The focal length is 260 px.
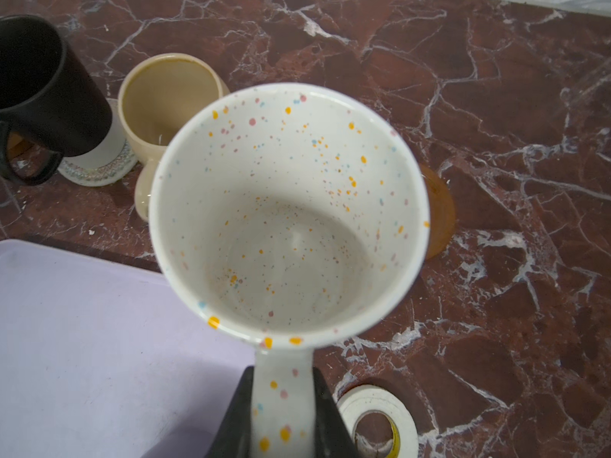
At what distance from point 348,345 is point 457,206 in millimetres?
187

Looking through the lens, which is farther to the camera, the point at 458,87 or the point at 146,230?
the point at 458,87

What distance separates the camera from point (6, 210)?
0.831ft

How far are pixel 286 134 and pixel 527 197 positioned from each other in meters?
0.325

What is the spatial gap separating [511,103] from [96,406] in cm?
54.9

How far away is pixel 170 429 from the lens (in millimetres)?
218

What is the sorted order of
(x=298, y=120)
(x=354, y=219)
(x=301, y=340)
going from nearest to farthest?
1. (x=301, y=340)
2. (x=298, y=120)
3. (x=354, y=219)

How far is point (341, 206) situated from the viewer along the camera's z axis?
13.6cm

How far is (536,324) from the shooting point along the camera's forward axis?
28.2cm

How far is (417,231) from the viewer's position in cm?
8.4

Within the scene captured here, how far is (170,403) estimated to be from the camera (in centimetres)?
22.3

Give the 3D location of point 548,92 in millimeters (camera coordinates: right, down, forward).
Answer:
(299, -159, 359)

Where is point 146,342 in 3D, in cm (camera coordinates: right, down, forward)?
(-15.3, 10.3, 23.4)

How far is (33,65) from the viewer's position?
0.216 m

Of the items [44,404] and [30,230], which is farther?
[30,230]

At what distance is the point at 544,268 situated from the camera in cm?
29.8

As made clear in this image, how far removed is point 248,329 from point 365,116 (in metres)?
0.080

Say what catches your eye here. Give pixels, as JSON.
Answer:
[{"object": "speckled white cup", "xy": [286, 206]}]
